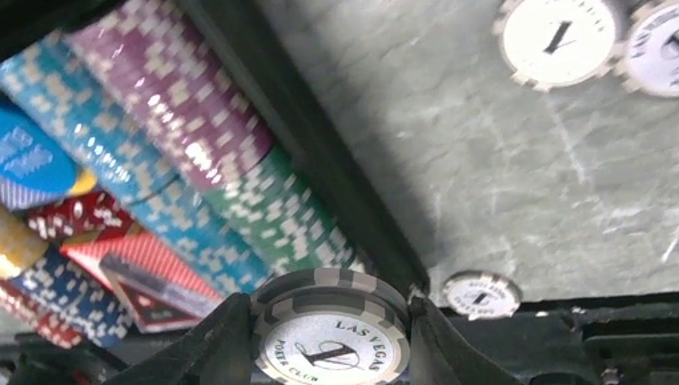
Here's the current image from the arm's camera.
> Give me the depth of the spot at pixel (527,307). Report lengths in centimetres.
Maybe 30.0cm.
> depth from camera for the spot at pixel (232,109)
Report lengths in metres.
Approximately 0.200m.
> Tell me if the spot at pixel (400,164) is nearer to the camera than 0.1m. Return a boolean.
False
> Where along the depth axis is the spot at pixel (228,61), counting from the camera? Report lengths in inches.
Approximately 7.2in.
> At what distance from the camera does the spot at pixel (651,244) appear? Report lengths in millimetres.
Maybe 241mm.
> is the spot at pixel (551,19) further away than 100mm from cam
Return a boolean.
True
